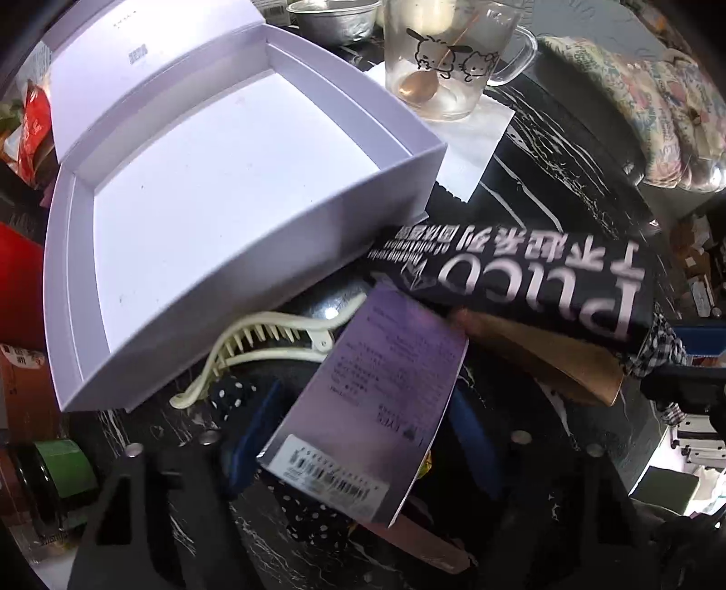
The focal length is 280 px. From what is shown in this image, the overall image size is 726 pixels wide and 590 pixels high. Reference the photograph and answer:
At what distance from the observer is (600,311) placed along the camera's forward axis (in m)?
0.049

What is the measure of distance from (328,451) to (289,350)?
49mm

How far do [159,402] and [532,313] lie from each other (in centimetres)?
18.3

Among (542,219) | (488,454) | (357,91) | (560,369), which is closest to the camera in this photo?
(488,454)

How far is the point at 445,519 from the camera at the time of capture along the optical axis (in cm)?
11.2

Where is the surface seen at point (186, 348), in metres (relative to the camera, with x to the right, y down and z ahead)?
(-0.081, 0.019, 0.110)

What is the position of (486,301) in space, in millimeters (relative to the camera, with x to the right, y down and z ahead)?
(39, -2, 82)

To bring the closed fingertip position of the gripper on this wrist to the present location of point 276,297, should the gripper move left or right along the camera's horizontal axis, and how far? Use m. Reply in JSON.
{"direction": "left", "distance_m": 0.039}

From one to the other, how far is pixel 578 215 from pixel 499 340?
138mm

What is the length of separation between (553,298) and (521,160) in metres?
0.159

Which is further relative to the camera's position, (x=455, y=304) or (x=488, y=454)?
(x=455, y=304)

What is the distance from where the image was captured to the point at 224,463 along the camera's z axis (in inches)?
2.49

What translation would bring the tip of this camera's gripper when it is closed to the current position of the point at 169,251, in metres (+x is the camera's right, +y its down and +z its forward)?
(-0.117, -0.069, 0.009)

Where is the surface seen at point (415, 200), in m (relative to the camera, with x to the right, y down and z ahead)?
(0.025, -0.049, 0.121)

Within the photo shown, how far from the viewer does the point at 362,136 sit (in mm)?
143

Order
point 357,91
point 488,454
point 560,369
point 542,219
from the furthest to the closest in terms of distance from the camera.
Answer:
point 542,219, point 357,91, point 560,369, point 488,454

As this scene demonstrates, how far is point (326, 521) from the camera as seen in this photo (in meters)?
0.092

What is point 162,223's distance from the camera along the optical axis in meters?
0.143

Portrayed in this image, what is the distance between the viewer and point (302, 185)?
0.485ft

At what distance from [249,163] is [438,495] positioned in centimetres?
22.3

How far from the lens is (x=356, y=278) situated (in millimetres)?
139

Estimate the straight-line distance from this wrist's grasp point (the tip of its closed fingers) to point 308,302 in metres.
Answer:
0.045

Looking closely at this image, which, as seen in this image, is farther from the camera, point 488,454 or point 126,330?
point 126,330

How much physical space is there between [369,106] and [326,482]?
0.167 meters

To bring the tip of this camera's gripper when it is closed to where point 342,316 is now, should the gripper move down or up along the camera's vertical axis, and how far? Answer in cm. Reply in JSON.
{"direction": "up", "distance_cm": 3.1}

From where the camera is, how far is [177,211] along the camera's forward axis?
14.5 cm

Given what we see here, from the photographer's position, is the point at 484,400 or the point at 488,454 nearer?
the point at 488,454
